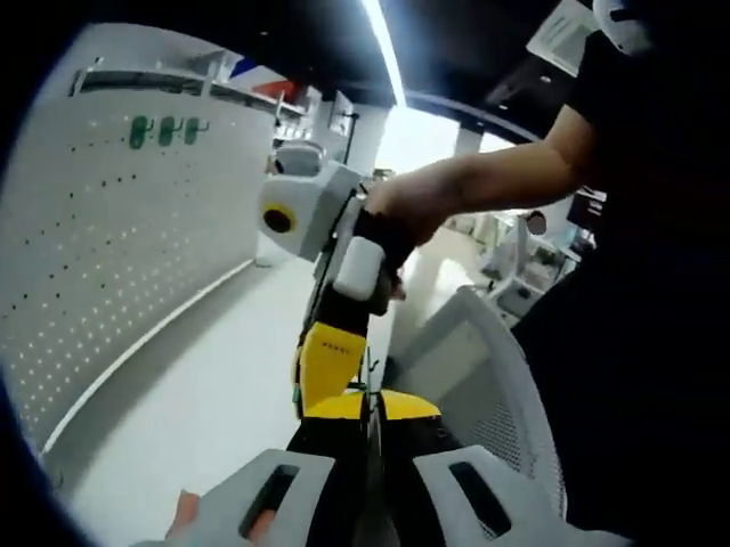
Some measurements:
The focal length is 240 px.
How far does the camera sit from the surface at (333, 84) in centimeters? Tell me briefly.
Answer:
365.9 cm from the camera.
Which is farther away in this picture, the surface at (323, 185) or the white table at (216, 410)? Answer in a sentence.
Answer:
The white table at (216, 410) is further away.
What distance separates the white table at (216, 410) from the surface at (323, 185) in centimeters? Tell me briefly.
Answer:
Straight line: 28.8 cm.
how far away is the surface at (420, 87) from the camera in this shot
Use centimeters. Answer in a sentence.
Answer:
It's 357.9 cm away.
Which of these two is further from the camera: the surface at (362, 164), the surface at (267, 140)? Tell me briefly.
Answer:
Farther: the surface at (362, 164)
